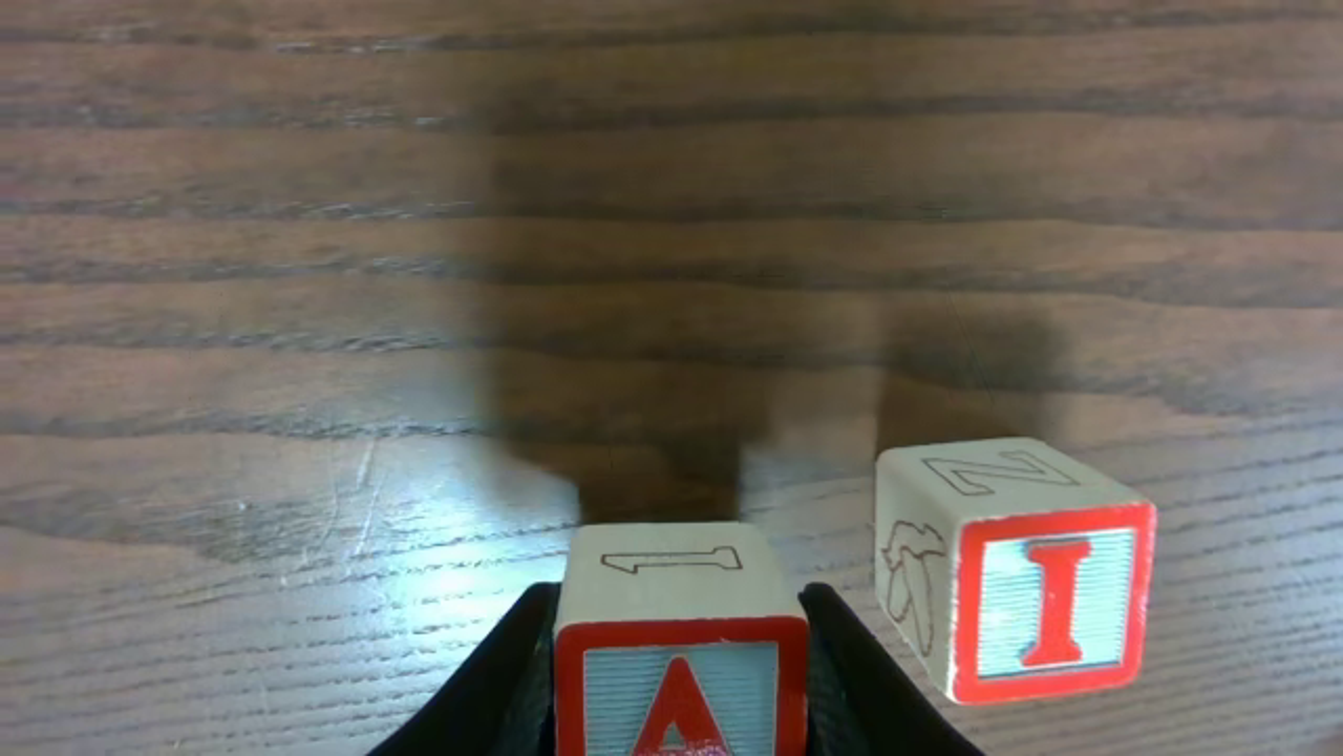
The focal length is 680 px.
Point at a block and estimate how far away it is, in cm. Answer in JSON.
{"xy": [1014, 534], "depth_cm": 9.4}
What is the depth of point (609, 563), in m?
0.094
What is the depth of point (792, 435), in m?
0.120
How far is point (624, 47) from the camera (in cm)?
10.3
